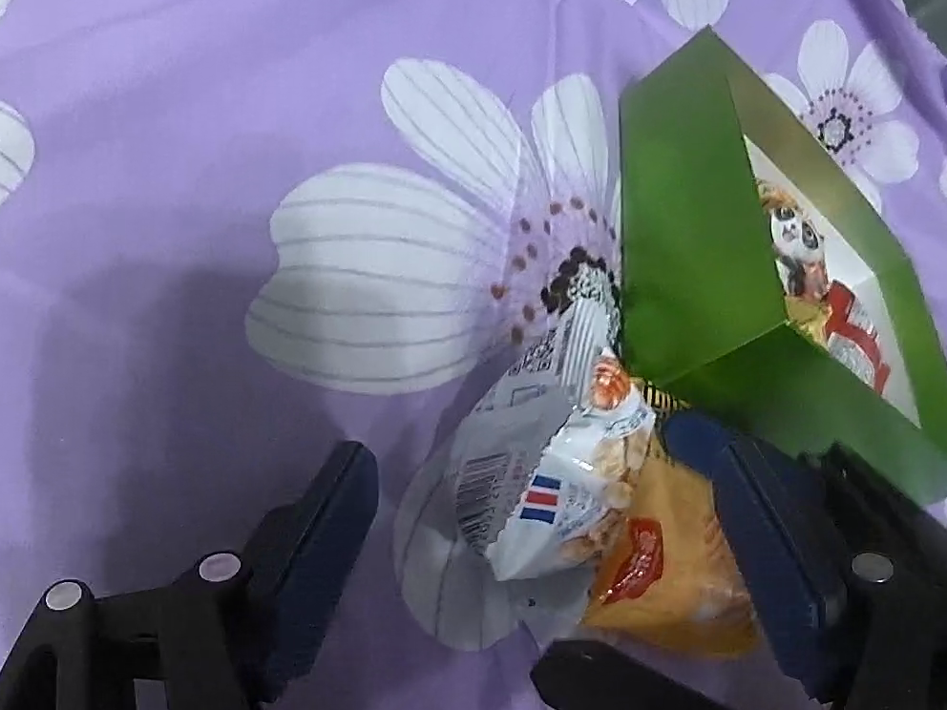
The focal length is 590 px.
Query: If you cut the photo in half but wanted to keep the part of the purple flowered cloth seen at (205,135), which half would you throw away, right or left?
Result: Right.
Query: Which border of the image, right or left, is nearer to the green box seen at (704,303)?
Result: Right.
